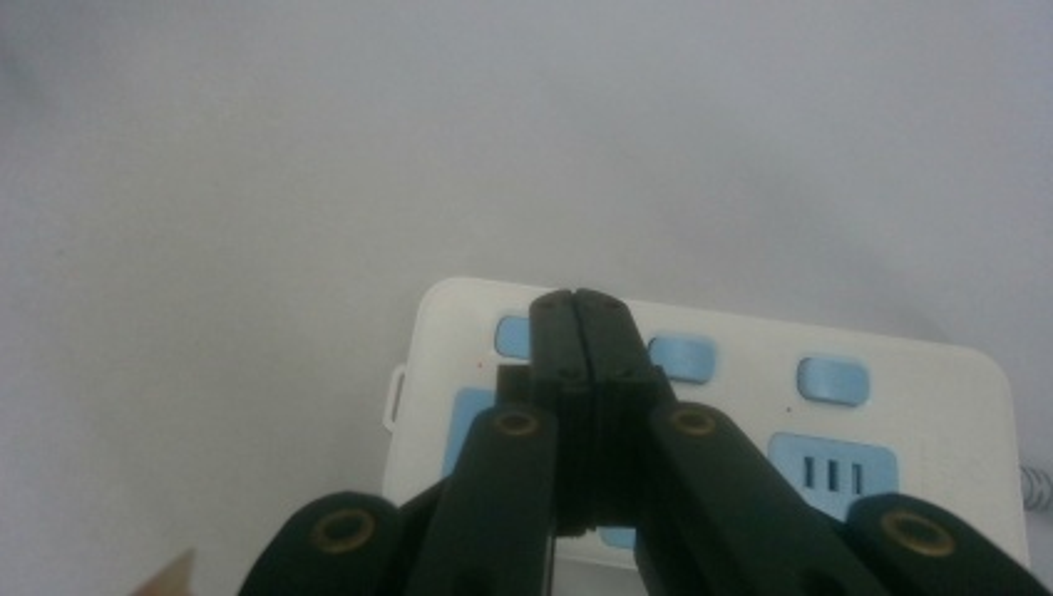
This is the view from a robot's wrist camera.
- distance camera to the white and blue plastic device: 5.7 in
